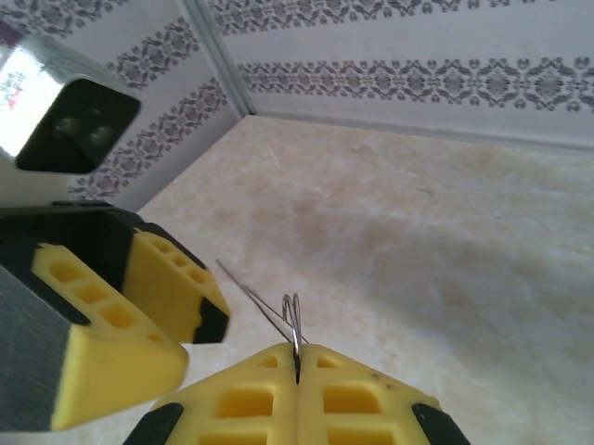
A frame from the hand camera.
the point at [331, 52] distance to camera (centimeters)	62.9
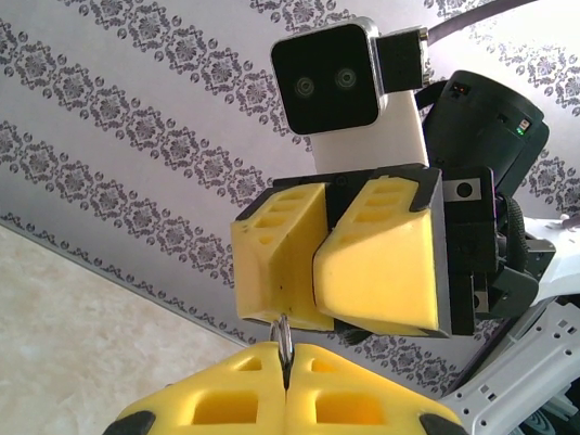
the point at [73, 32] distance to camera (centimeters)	60.3
